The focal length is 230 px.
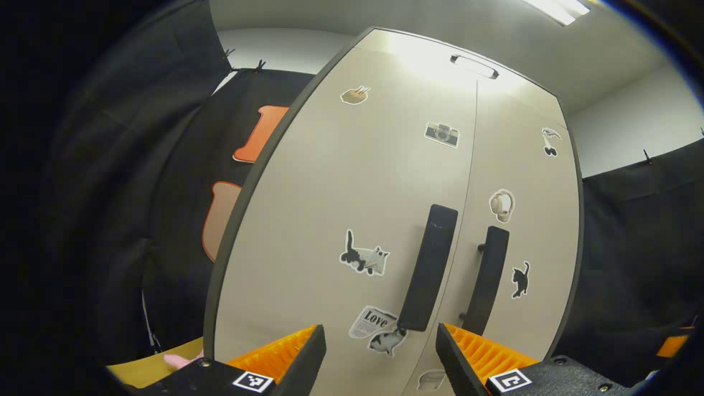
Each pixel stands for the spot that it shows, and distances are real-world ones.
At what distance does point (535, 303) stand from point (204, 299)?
3.410 ft

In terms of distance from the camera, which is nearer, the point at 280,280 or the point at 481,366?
the point at 481,366

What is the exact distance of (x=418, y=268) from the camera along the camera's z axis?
225 mm

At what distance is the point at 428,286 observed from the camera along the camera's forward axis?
0.22 metres

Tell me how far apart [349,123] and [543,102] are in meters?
0.49

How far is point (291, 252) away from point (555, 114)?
656mm

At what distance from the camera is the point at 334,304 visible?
0.810 ft

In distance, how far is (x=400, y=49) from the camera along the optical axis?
16.13 inches

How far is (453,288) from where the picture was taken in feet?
0.82

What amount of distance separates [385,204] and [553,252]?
30.0cm

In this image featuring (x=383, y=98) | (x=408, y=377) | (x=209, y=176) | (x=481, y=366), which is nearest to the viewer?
(x=481, y=366)

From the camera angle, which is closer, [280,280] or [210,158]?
[280,280]

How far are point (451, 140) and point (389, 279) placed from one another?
247mm

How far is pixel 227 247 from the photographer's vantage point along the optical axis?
26.8 centimetres

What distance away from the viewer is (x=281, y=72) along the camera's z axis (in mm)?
1045

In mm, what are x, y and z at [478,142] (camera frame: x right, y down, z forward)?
(198, -106, 318)

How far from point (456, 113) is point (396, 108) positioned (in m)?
0.10

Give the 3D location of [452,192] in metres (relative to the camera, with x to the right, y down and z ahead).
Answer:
(0.136, -0.010, 0.292)

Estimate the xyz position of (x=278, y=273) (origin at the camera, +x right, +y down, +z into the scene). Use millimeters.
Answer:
(-93, 103, 259)

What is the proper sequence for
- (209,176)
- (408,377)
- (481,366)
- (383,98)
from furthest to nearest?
(209,176) → (383,98) → (408,377) → (481,366)

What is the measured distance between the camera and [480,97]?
35.6 centimetres

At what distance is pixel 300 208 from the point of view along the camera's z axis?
28.6 centimetres
